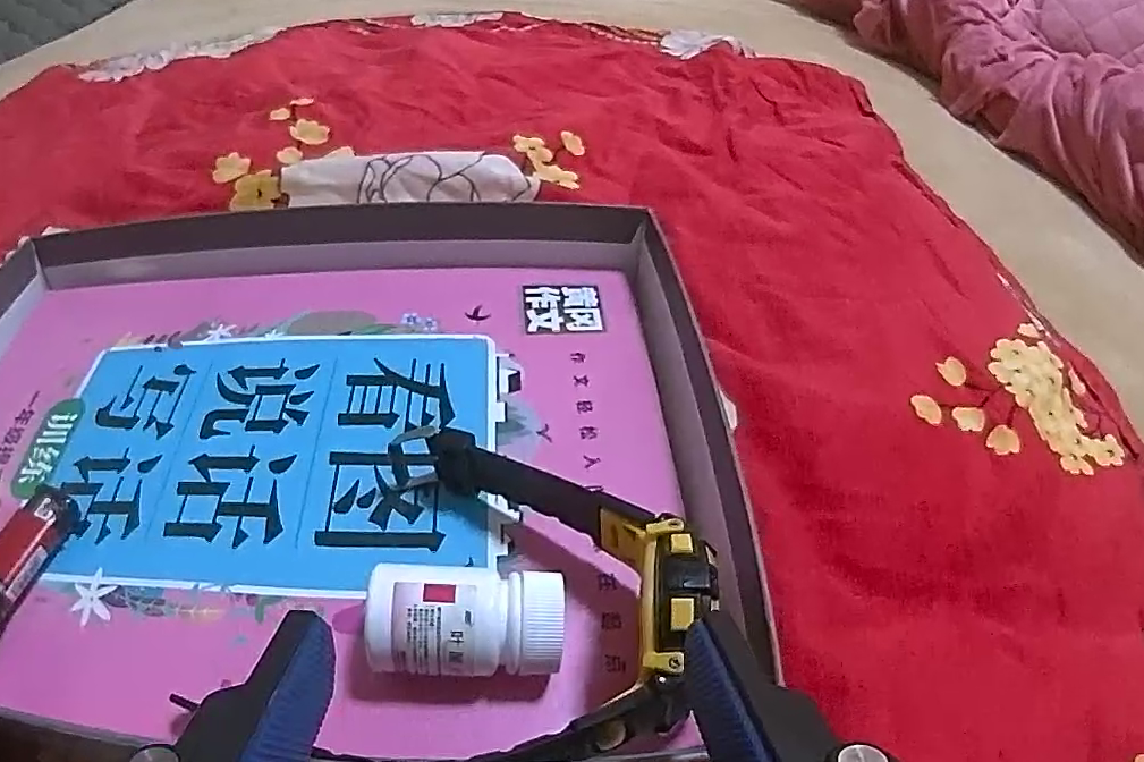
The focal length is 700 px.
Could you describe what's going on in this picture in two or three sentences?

A shallow, grey-sided tray holds a white bottle, a black and yellow wristwatch and a red cylindrical item, with a pink and blue printed cover with Chinese writing lying under them. It sits on patterned fabric, with more soft bedding around it. Two dark blue gripper fingers reach in from the bottom edge.

The white pill bottle at <466, 624> is how far from the camera (m)? Reply in plain English.

About 0.155 m from the camera.

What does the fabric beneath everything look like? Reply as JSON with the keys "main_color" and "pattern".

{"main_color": "red", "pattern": "floral"}

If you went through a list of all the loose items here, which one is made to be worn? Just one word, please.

Watch

